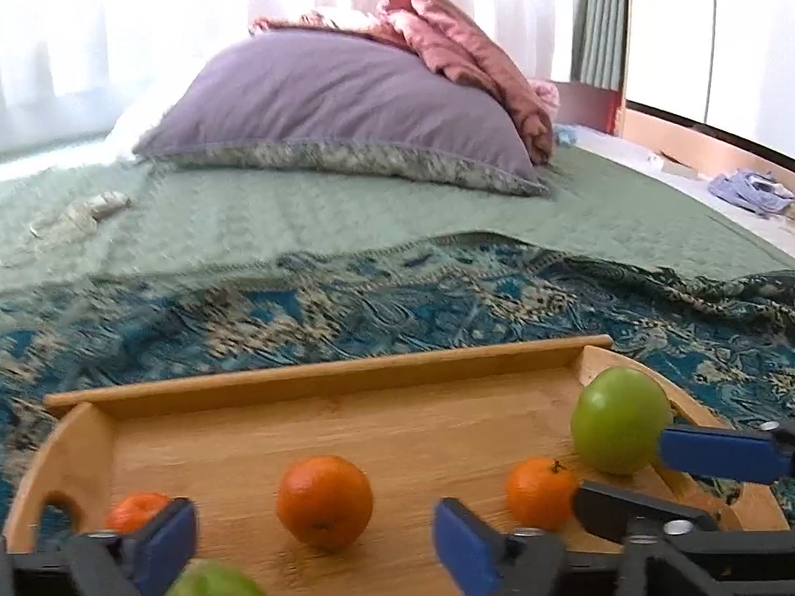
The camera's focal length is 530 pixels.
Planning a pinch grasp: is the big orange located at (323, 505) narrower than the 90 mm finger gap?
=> Yes
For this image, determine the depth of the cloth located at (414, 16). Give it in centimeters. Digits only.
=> 86.5
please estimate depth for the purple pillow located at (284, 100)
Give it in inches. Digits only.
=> 30.1
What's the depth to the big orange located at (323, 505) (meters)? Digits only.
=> 0.204
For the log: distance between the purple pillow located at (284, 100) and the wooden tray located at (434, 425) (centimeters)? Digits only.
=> 67.7
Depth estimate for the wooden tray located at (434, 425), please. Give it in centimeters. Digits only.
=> 28.8
